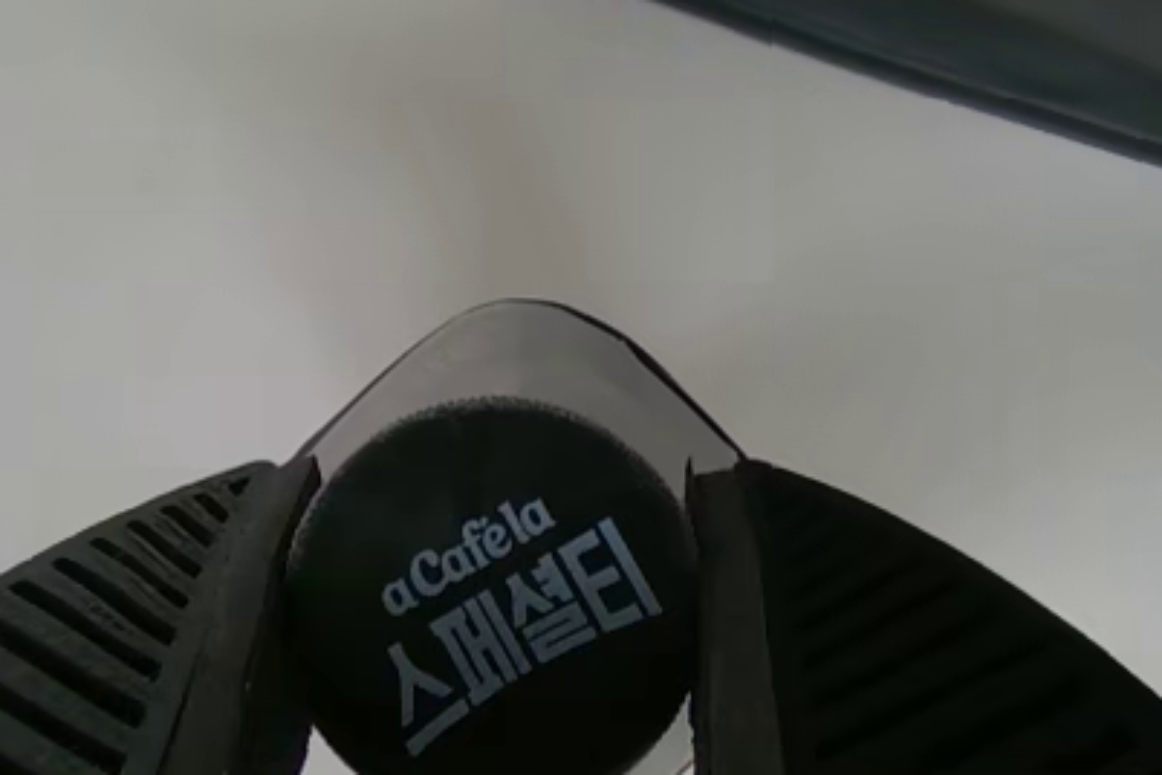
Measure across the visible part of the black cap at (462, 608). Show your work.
Physical span ≈ 3.5 cm
Opposite edges: (287, 608), (692, 608)
Apparent span = 692 − 287 = 405 px
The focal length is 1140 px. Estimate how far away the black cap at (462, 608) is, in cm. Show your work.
Distance = focal length × physical span ÷ apparent span = 1140 × 3.5 ÷ 405 = 9.9 cm
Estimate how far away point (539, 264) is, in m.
0.298
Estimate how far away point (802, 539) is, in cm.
10.0
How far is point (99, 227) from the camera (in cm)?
29.3
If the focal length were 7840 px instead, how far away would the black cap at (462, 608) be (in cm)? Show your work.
Distance = focal length × physical span ÷ apparent span = 7840 × 3.5 ÷ 405 = 67.8 cm
